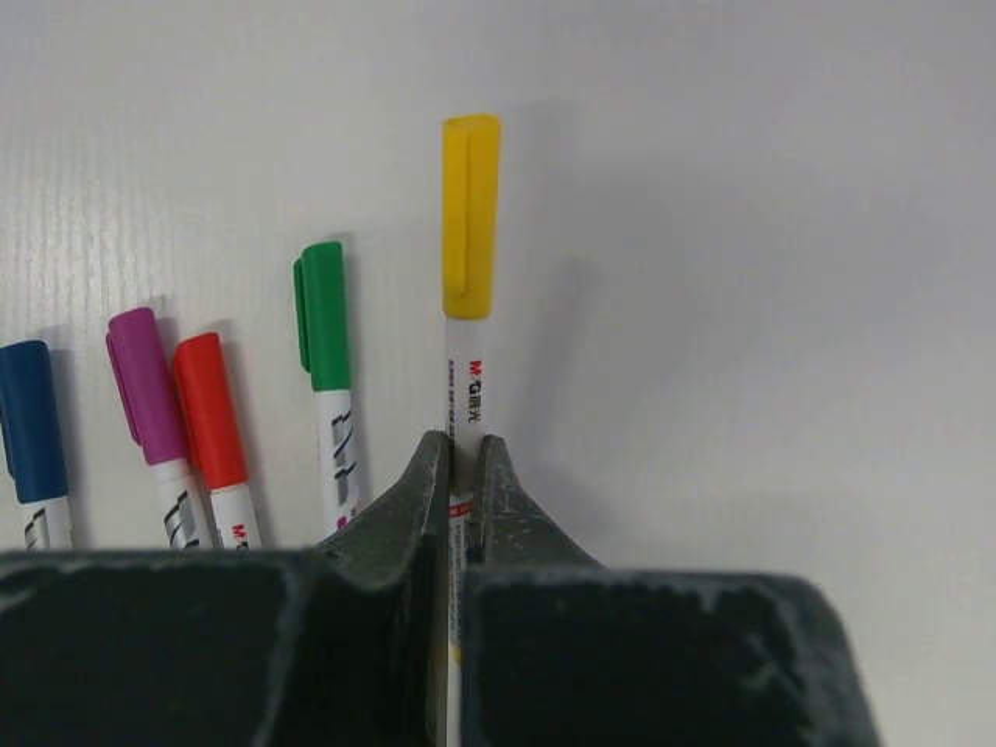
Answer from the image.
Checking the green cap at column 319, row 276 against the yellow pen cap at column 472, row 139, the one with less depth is the yellow pen cap.
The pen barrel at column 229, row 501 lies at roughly 16.4 cm from the camera.
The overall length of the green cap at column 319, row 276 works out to 4.1 cm.
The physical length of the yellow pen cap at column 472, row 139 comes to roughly 4.1 cm.
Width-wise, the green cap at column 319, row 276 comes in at 1.4 cm.
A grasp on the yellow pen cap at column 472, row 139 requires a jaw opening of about 1.1 cm.
